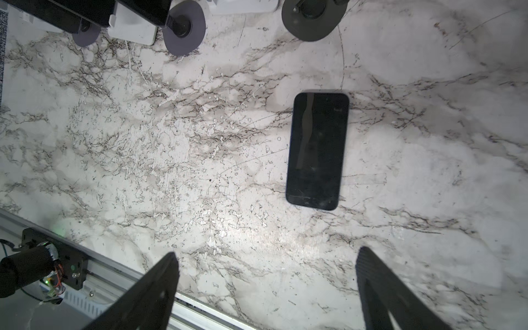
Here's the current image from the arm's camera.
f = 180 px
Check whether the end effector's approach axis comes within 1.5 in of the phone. No
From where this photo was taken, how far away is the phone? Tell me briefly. Roughly 9.8 in from the viewpoint.
